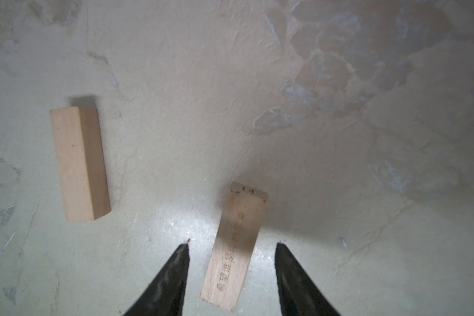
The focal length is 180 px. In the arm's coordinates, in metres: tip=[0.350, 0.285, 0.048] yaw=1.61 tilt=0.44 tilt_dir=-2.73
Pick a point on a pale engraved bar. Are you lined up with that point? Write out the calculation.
Pale engraved bar: at (233, 245)
Going straight down, the gripper lands at: (235, 240)
Gap right in the image ≈ 0.000 m
Gap up in the image ≈ -0.004 m
Image right, in the arm's axes = (cos(yaw), sin(yaw)) = (cos(1.61), sin(1.61)) = (-0.039, 0.999)
Image up, in the arm's axes = (-sin(yaw), cos(yaw)) = (-0.999, -0.039)
Move = gap right * image right + gap up * image up = 0.000 * (-0.039, 0.999) + (-0.004) * (-0.999, -0.039) = (0.004, 0.000) m
Goal = tip + move = (0.350, 0.285) + (0.004, 0.000) = (0.354, 0.285) m
Distance to move = sqrt(0.004^2 + 0.000^2) = 0.004 m
Lined up (within 0.02 m)? 0.004 < 0.02, so yes
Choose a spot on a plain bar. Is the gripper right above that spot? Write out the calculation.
Plain bar: at (79, 164)
Going straight down, the gripper lands at: (235, 240)
Gap right in the image ≈ -0.108 m
Gap up in the image ≈ 0.043 m
Image right, in the arm's axes = (cos(yaw), sin(yaw)) = (cos(1.61), sin(1.61)) = (-0.039, 0.999)
Image up, in the arm's axes = (-sin(yaw), cos(yaw)) = (-0.999, -0.039)
Move = gap right * image right + gap up * image up = -0.108 * (-0.039, 0.999) + 0.043 * (-0.999, -0.039) = (-0.039, -0.110) m
Goal = tip + move = (0.350, 0.285) + (-0.039, -0.110) = (0.311, 0.175) m
Distance to move = sqrt((-0.039)^2 + (-0.110)^2) = 0.117 m
Lined up (within 0.02 m)? 0.117 >= 0.02, so no
